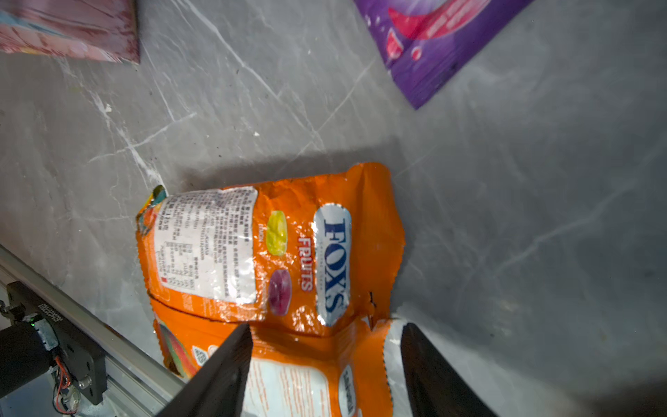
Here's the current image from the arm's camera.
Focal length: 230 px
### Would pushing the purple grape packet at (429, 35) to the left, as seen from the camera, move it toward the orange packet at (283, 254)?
Yes.

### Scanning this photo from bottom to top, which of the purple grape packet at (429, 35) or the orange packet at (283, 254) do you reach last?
The purple grape packet.

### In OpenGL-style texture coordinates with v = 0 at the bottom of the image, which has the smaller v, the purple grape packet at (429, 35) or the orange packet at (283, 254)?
The orange packet.

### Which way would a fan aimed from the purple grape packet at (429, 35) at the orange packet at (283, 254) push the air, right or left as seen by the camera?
Left.

